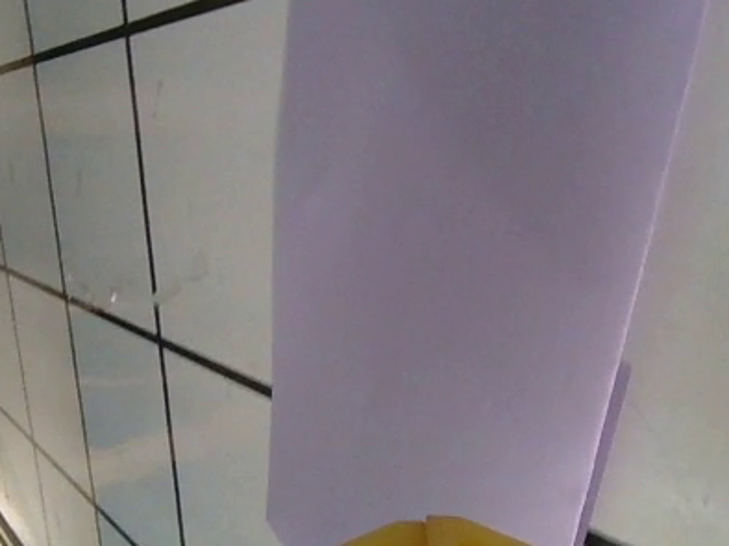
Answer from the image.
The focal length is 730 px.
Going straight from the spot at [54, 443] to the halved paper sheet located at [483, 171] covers 337 mm.
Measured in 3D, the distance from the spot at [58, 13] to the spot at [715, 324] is 263 mm.
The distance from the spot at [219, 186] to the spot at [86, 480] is 217 mm.
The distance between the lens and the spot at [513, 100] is 117 mm.
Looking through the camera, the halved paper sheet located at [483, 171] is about 125 mm away.
